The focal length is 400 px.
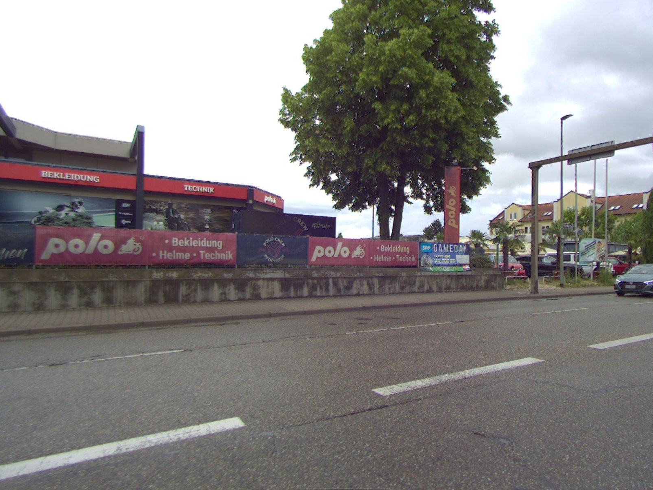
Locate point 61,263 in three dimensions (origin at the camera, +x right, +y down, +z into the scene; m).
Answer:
(-6.76, 0.45, 10.65)

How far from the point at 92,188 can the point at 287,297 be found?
18.6m

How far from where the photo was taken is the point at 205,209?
2862 cm

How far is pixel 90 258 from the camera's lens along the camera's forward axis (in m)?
10.9

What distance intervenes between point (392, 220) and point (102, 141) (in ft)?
79.2

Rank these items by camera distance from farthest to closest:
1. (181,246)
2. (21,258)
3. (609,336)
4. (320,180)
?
(320,180) → (181,246) → (21,258) → (609,336)

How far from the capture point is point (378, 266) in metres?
15.3

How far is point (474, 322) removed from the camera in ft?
29.1

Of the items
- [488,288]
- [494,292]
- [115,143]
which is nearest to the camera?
[494,292]

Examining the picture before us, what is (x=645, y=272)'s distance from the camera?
16.7 m

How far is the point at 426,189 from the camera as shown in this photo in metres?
25.4

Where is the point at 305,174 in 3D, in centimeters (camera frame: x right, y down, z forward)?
(-113, -374, 2235)

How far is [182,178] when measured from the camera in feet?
90.3

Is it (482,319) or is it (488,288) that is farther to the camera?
(488,288)

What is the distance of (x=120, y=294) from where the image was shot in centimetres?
1107

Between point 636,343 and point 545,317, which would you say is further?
point 545,317

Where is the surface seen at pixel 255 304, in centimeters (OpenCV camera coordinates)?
(-201, 162, 1157)

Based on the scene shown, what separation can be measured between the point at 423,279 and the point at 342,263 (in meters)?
3.57

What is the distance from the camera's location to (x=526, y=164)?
689 inches

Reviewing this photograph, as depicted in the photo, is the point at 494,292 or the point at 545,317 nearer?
the point at 545,317

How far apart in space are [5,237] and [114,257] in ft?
7.64

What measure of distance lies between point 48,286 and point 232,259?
4.64 meters

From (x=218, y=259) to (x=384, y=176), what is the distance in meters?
12.9
